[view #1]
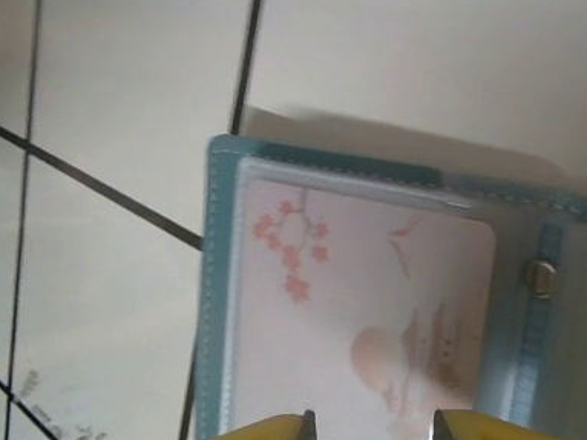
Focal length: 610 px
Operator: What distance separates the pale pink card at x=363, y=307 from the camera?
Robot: About 0.11 metres
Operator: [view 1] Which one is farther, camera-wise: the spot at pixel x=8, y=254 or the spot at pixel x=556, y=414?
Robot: The spot at pixel x=8, y=254
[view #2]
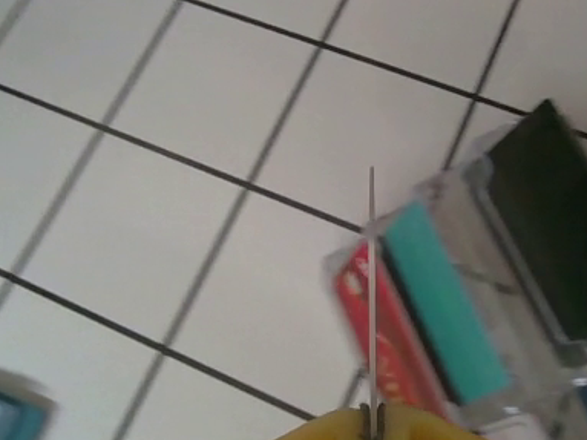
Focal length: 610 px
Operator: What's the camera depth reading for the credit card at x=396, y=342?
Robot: About 0.27 metres
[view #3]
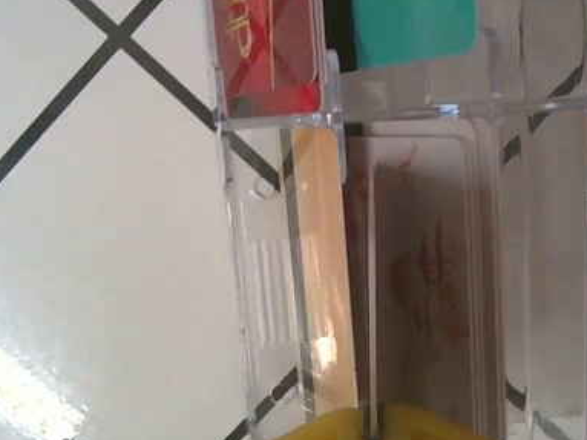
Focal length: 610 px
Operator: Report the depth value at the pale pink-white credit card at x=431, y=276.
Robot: About 0.11 metres
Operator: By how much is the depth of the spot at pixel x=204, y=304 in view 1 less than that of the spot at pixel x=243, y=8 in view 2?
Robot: 0.24 metres
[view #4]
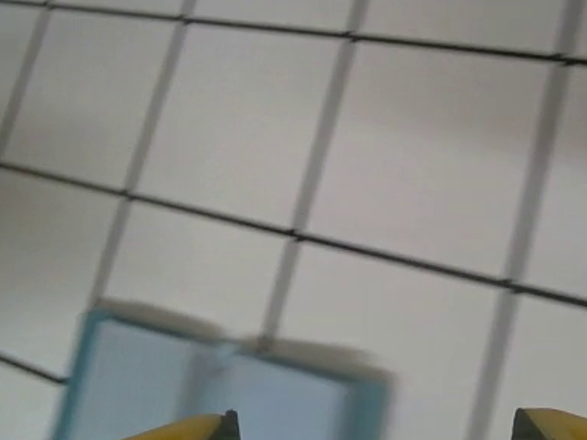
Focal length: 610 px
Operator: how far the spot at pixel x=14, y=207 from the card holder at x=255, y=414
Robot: About 0.19 metres
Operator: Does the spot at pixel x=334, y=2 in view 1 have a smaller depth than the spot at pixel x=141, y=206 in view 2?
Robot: Yes
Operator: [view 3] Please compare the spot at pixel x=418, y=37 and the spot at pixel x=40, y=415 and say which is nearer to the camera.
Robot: The spot at pixel x=418, y=37
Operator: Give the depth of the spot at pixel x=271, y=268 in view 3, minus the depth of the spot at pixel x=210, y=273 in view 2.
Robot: -0.17 metres
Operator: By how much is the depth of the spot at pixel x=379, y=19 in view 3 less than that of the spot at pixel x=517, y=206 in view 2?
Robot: 0.12 metres
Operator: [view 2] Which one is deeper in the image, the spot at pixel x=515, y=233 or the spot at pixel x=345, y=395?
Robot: The spot at pixel x=345, y=395
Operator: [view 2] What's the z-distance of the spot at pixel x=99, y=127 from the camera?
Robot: About 0.38 metres
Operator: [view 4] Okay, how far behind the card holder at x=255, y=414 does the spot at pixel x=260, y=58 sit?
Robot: About 0.05 metres
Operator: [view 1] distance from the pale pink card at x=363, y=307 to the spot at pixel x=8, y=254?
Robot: About 0.17 metres
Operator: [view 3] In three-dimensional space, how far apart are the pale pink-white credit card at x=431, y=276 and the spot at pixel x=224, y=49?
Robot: About 0.08 metres
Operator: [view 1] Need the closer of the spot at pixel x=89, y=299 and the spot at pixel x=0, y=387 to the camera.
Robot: The spot at pixel x=89, y=299
